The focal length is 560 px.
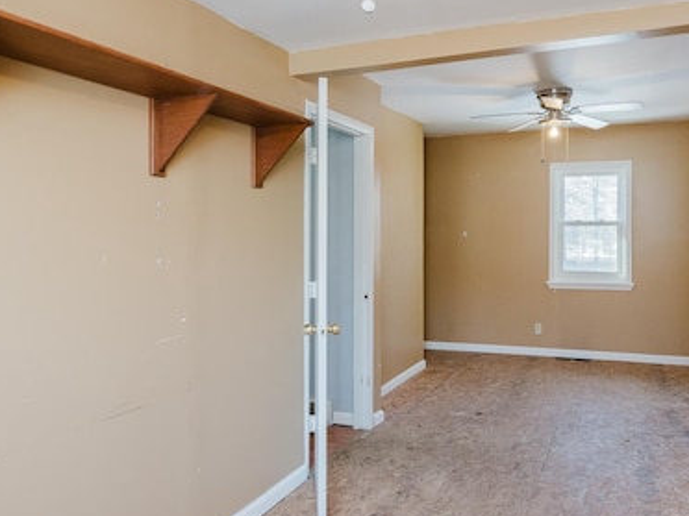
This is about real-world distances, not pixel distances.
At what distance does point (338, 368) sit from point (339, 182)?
1.35 m

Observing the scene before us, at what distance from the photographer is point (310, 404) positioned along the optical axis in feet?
11.1

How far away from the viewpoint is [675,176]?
16.5 feet

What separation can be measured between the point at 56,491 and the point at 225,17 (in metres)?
1.95

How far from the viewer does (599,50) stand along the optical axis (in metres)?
2.96

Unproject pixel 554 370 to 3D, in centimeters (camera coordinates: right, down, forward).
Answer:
(202, 108, 515)

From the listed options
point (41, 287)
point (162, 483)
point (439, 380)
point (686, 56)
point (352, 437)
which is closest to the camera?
point (41, 287)

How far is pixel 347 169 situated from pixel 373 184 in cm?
22

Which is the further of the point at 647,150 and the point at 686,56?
the point at 647,150

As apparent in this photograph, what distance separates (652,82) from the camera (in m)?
3.60

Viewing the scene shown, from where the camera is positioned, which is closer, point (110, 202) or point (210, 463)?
point (110, 202)

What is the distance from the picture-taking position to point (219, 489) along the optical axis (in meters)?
2.62

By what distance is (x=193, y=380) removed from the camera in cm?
247

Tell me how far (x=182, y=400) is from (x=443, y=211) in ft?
13.9

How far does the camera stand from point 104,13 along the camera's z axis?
6.68ft

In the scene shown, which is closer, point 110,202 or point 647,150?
point 110,202

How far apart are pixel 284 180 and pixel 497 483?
1971 millimetres

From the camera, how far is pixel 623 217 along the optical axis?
5332 millimetres

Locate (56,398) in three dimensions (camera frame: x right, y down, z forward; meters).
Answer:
(-0.89, 0.44, 1.93)

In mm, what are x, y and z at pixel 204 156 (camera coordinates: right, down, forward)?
(-580, -440, 2461)

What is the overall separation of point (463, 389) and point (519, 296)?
1557 millimetres

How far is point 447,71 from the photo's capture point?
3433mm

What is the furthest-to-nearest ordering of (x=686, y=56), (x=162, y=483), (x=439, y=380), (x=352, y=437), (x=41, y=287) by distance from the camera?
(x=439, y=380)
(x=352, y=437)
(x=686, y=56)
(x=162, y=483)
(x=41, y=287)
